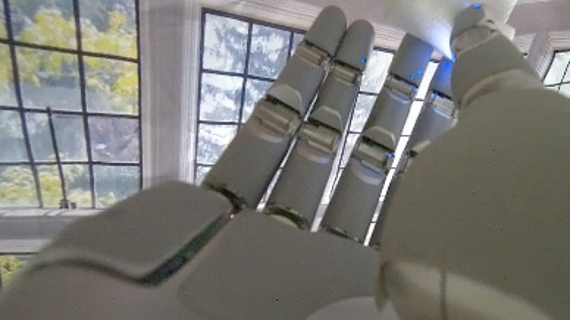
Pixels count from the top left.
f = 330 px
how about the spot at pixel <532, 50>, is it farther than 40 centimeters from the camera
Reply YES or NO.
YES.
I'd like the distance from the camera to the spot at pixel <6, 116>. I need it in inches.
Roughly 16.8 inches.
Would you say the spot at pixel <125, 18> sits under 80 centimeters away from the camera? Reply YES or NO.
YES.
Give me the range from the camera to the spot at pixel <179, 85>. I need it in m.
Its depth is about 0.450 meters.
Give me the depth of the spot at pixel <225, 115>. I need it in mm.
482 millimeters or so.
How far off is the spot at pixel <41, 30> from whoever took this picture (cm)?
Maybe 39.6 centimeters.
